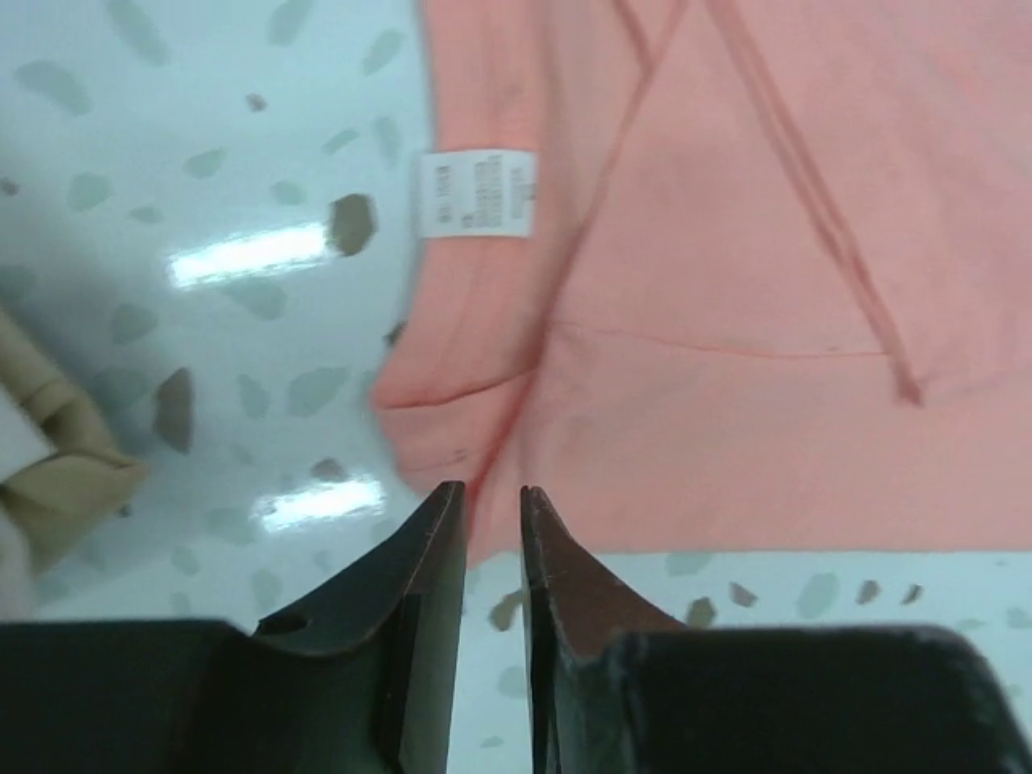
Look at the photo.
- Give me the signed offset of the white care label from the camera along each of the axes x right, y up, z forward, in mm.
= [-16, 61, 192]
